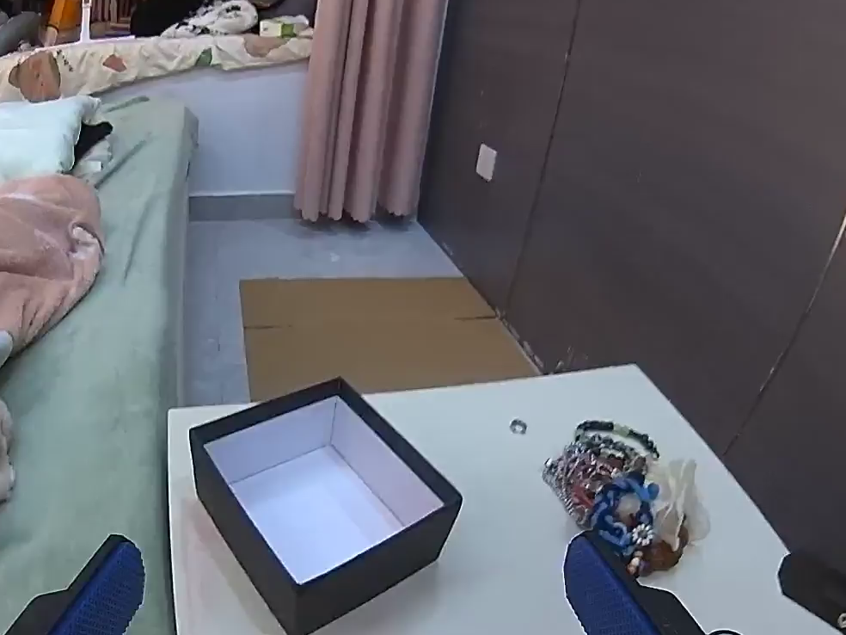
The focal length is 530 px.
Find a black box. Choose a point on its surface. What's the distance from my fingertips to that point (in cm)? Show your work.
Where the fingertips would meet: pixel (350, 528), depth ≈ 13.1 cm
Black box: pixel (324, 504), depth ≈ 32.9 cm
Forward = object depth - fingertip depth = 32.9 - 13.1 = 19.8 cm
Right of the fingertips ≈ -1.7 cm
Down from the fingertips ≈ 3.7 cm
Straight-line distance = √(forward² + right² + down²) = √(19.8² + (-1.7)² + 3.7²) = 20.2 cm
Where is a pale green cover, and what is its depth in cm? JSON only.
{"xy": [85, 395], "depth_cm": 38.6}
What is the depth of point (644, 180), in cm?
83.7
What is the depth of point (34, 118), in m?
0.716
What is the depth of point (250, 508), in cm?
31.8
